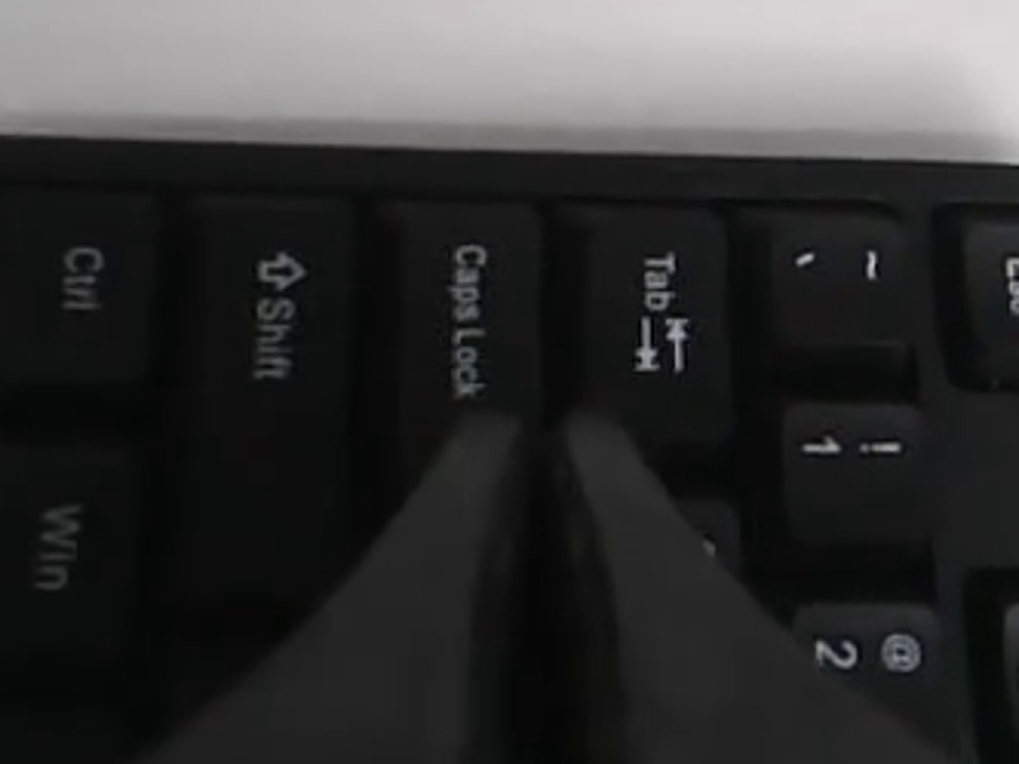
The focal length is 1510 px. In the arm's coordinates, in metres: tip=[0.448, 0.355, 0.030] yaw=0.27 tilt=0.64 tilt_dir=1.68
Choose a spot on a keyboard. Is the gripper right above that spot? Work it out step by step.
Keyboard: at (121, 391)
Where the gripper would land: (471, 601)
Gap right in the picture: about -0.036 m
Gap up in the picture: about 0.019 m
Picture right, in the arm's axes = (cos(yaw), sin(yaw)) = (cos(0.27), sin(0.27)) = (0.964, 0.267)
Picture up, in the arm's axes = (-sin(yaw), cos(yaw)) = (-0.267, 0.964)
Move = gap right * picture right + gap up * picture up = -0.036 * (0.964, 0.267) + 0.019 * (-0.267, 0.964) = (-0.040, 0.009) m
New position = tip + move = (0.448, 0.355) + (-0.040, 0.009) = (0.408, 0.364) m
Distance to move = sqrt((-0.040)^2 + 0.009^2) = 0.041 m
Lined up (within 0.02 m)? 0.041 >= 0.02, so no
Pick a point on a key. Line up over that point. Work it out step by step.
Key: at (72, 256)
Where the gripper would land: (471, 601)
Gap right in the picture: about -0.042 m
Gap up in the picture: about 0.032 m
Picture right, in the arm's axes = (cos(yaw), sin(yaw)) = (cos(0.27), sin(0.27)) = (0.964, 0.267)
Picture up, in the arm's axes = (-sin(yaw), cos(yaw)) = (-0.267, 0.964)
Move = gap right * picture right + gap up * picture up = -0.042 * (0.964, 0.267) + 0.032 * (-0.267, 0.964) = (-0.049, 0.020) m
New position = tip + move = (0.448, 0.355) + (-0.049, 0.020) = (0.399, 0.375) m
Distance to move = sqrt((-0.049)^2 + 0.020^2) = 0.053 m
Lined up before moving (within 0.02 m)? 0.053 >= 0.02, so no
